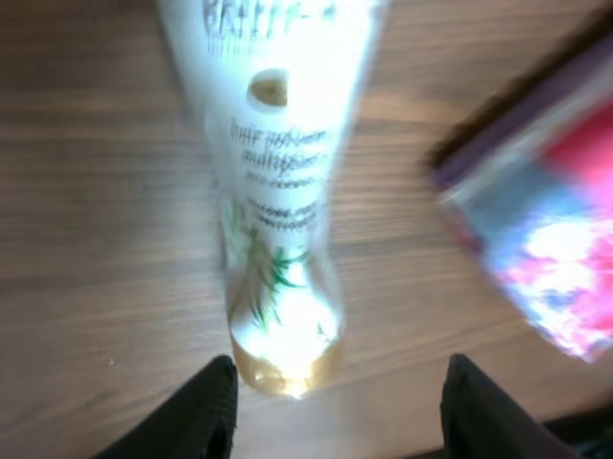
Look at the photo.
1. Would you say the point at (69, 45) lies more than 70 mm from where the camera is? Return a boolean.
true
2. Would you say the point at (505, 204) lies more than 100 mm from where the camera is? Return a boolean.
true
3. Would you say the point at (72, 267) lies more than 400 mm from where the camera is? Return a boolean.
false
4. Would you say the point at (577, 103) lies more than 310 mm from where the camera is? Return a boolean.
false
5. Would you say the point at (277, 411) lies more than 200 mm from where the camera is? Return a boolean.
true
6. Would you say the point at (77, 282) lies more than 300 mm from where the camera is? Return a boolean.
false
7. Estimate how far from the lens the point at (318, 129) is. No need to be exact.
102 mm
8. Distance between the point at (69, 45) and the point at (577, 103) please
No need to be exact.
160 mm
